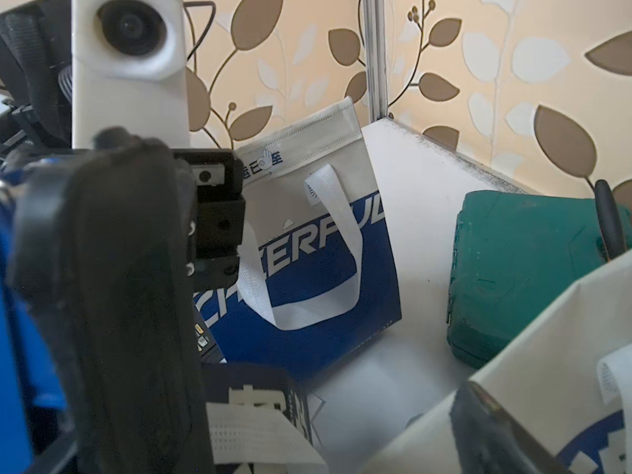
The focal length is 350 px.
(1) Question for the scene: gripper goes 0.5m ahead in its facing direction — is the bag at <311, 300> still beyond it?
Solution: No
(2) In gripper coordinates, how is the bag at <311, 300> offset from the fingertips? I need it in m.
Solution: Right: 0.022m, then down: 0.141m, then forward: 0.207m
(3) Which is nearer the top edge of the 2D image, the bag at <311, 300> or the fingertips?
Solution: The bag at <311, 300>
